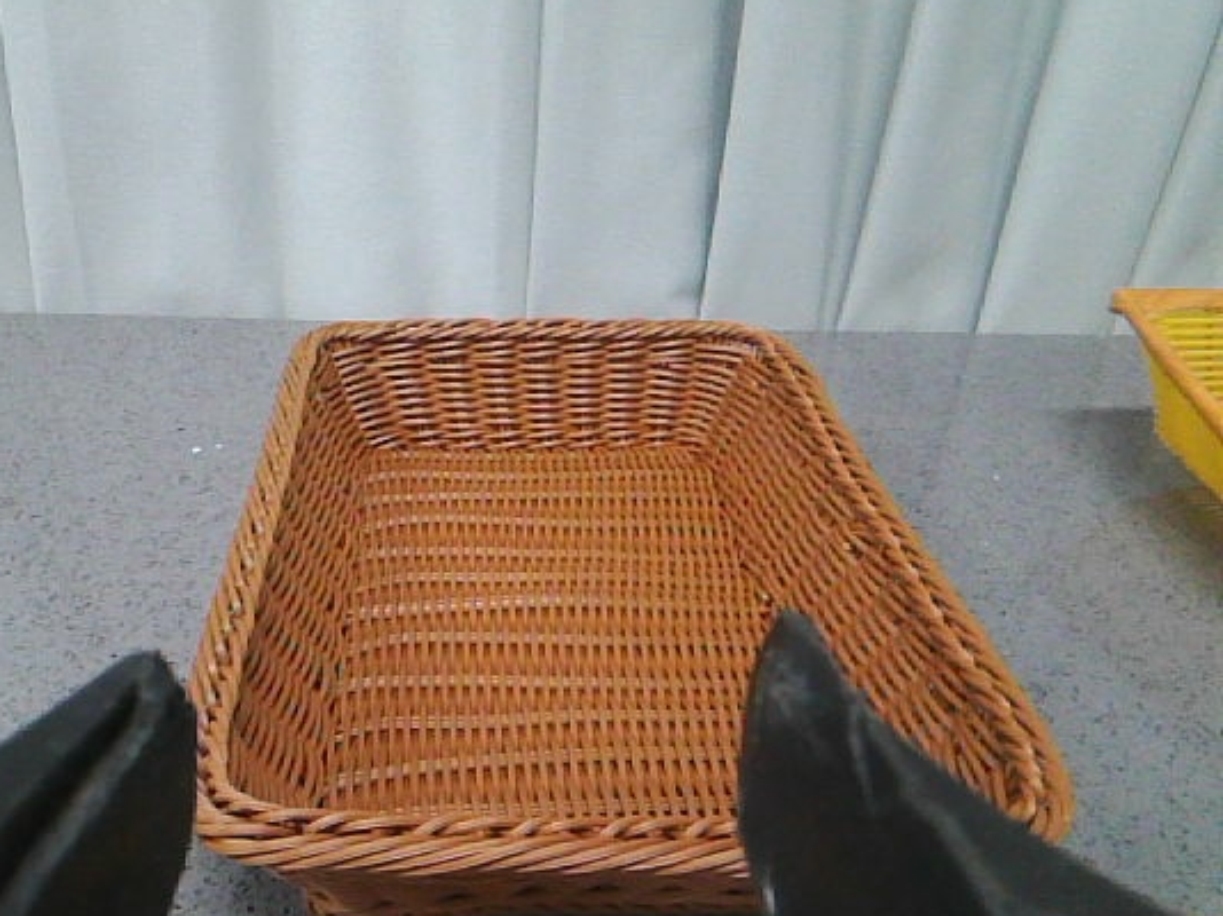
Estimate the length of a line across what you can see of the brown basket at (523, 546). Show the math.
Physical size ≈ 24.3 cm
Edge pixels: (207, 629), (960, 603)
Size in the image = √((960 − 207)² + (629 − 603)²) = 753 px
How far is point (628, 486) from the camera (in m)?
0.543
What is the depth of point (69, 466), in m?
0.562
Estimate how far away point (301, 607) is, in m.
0.405
